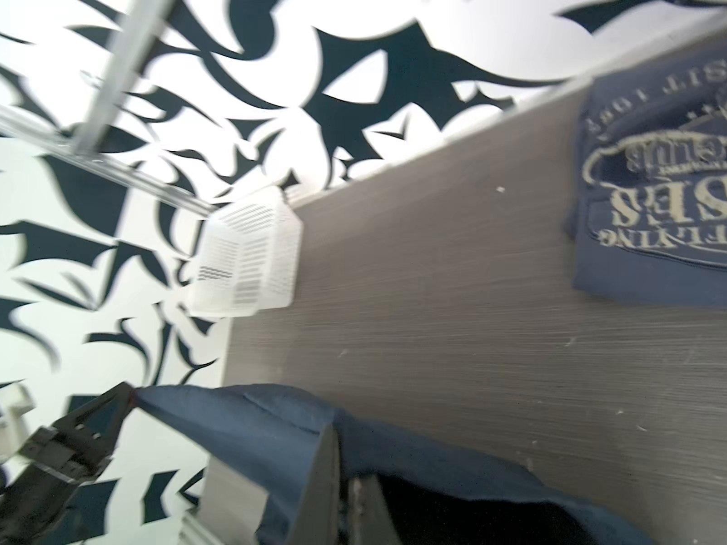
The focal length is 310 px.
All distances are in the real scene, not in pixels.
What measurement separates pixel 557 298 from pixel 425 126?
1.085 feet

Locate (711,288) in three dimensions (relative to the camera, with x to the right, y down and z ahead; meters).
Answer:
(0.301, 0.013, 0.270)

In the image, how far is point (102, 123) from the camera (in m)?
0.545

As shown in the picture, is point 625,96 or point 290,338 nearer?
point 625,96

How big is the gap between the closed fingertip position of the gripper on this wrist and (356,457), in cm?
1.2

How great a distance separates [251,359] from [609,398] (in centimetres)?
67.8

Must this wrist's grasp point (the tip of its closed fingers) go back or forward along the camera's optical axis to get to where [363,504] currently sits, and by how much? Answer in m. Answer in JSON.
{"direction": "back", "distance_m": 0.027}

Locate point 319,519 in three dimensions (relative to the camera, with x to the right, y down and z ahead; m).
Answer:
(-0.009, 0.046, 0.061)

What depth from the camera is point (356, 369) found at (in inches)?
20.74

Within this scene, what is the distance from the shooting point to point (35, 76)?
0.478 meters

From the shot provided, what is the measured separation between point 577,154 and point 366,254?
1.124 feet

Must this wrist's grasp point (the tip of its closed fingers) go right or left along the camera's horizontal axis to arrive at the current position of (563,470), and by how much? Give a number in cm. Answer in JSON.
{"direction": "right", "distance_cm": 21.2}

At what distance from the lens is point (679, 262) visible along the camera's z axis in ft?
0.930

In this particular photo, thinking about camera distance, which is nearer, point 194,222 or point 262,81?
point 262,81

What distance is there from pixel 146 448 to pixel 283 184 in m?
0.667

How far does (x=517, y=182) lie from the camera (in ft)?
1.408

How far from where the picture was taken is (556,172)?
400mm

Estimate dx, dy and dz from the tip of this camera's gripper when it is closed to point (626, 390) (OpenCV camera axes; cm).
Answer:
(26.3, 5.9, 21.2)

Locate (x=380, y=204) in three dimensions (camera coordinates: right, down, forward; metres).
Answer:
(0.031, -0.122, 0.591)

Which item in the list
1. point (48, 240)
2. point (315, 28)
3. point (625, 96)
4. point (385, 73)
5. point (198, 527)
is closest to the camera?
point (625, 96)

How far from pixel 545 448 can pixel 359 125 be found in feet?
1.675

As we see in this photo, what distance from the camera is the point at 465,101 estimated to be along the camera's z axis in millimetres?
471

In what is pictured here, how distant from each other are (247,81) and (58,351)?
24.61 inches

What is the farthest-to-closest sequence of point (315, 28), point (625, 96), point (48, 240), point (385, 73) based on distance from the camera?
point (48, 240) → point (385, 73) → point (315, 28) → point (625, 96)

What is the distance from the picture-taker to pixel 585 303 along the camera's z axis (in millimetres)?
346

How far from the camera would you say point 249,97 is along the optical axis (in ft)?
1.649

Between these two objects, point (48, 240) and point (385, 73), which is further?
point (48, 240)
